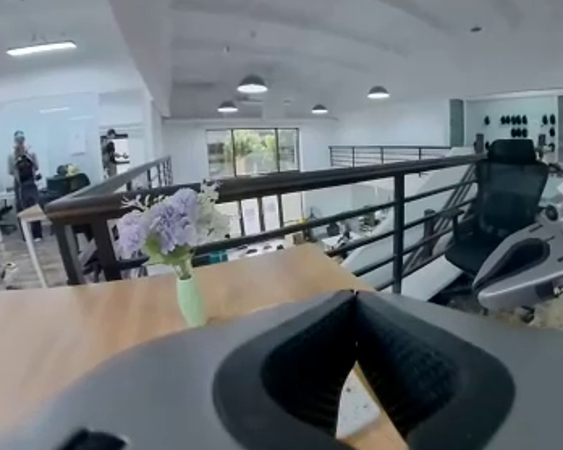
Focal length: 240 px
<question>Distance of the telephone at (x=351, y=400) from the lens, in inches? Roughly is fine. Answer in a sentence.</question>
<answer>Measured from the camera, the telephone at (x=351, y=400) is 13 in away.</answer>
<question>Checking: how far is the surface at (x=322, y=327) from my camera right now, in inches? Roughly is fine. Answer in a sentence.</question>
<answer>The surface at (x=322, y=327) sits 4 in from the camera.</answer>
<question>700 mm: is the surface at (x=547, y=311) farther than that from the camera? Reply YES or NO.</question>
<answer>YES</answer>
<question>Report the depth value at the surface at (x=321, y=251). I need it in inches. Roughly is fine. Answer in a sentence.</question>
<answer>From where the picture was taken, the surface at (x=321, y=251) is about 35 in away.</answer>
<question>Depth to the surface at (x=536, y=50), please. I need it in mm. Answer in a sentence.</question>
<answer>In this image, the depth of the surface at (x=536, y=50) is roughly 2124 mm.</answer>
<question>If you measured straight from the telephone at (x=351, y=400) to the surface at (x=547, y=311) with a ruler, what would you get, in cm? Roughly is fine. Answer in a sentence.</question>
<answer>distance from the telephone at (x=351, y=400) to the surface at (x=547, y=311) is roughly 182 cm</answer>
